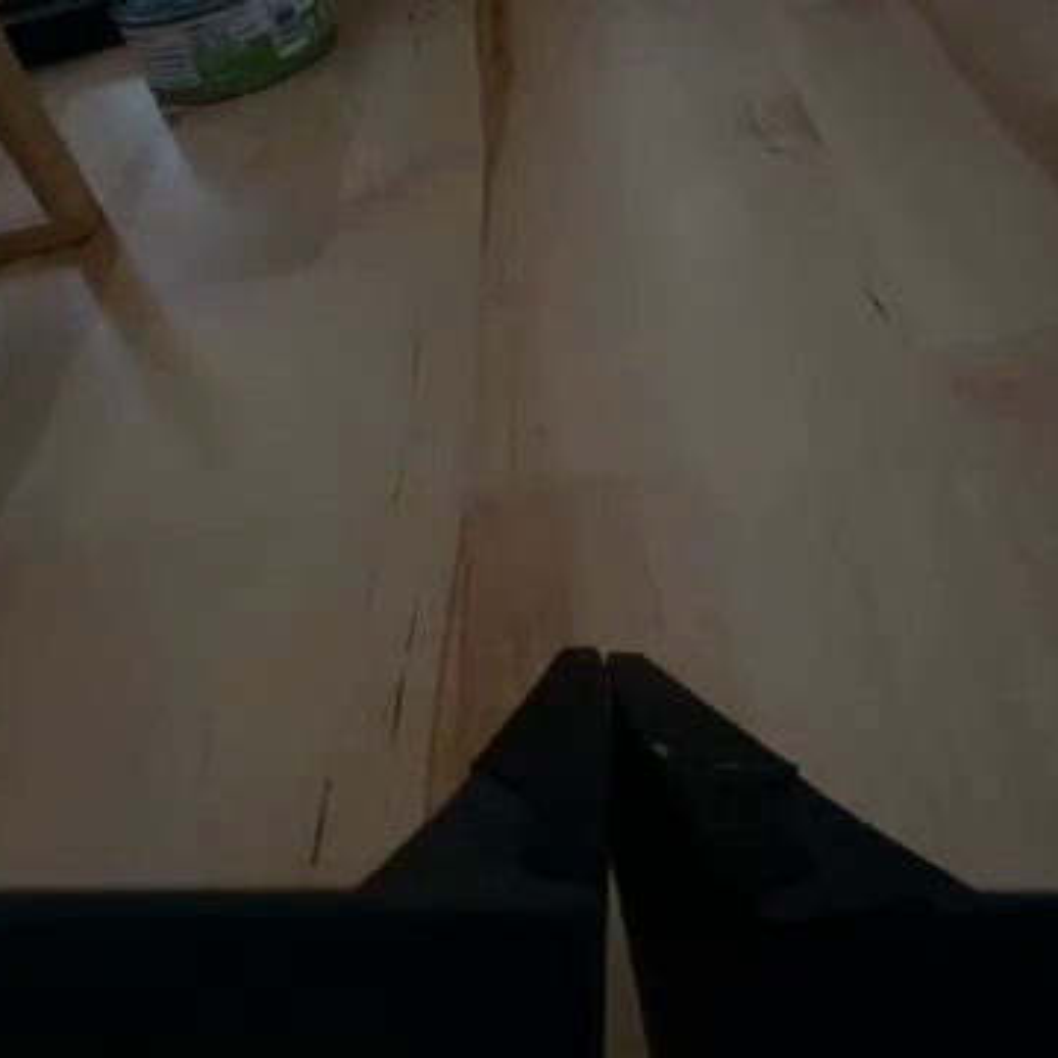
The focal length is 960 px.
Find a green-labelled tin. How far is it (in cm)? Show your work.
Position in the image: (221, 45)
Edge pixels: (139, 51), (324, 51)
Size in the image = 324 - 139 = 185 px
Physical size ~ 7.1 cm
Depth = focal length * physical size / size in the image = 960 * 7.1 / 185 = 36.8 cm
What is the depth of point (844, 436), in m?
0.17
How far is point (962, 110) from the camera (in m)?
0.24
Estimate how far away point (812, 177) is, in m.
0.23
